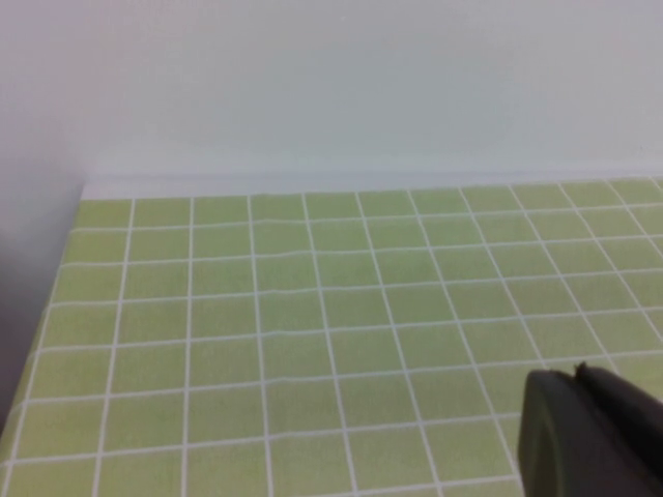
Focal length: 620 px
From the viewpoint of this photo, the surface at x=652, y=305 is 22.8 in away.
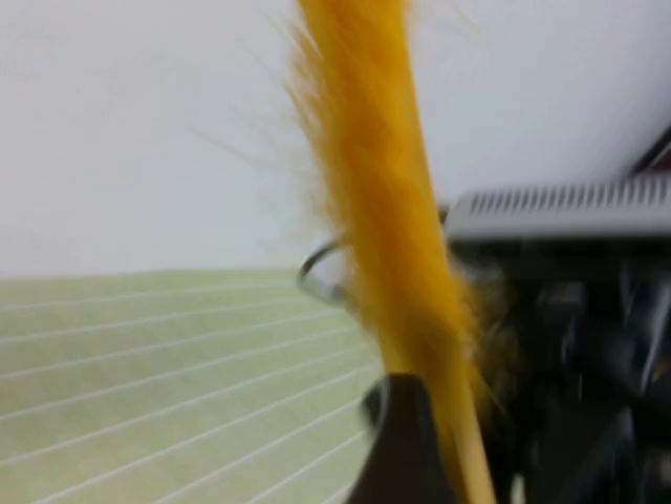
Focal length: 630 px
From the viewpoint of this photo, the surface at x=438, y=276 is 5.6 in away.
